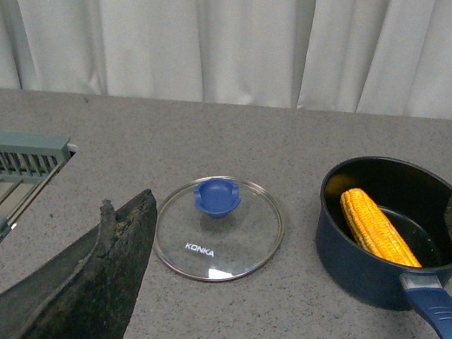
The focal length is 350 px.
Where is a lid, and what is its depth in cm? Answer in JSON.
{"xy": [219, 229], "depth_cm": 44.2}
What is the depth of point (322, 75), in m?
0.68
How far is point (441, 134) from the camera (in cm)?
68.2
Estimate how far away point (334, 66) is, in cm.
66.5
